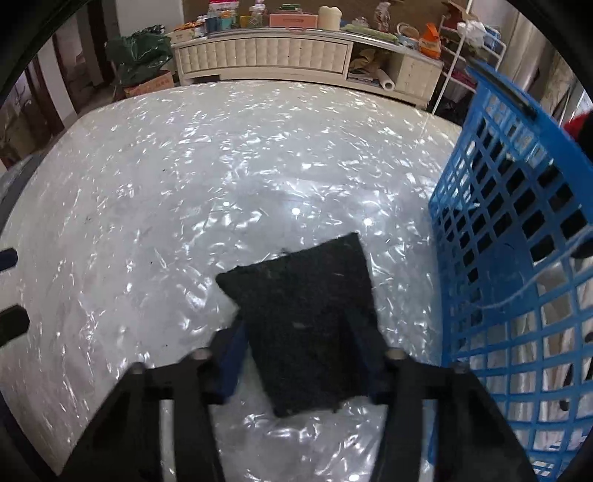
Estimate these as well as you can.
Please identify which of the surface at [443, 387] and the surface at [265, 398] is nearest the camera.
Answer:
the surface at [443, 387]
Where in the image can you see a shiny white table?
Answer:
[185, 185]
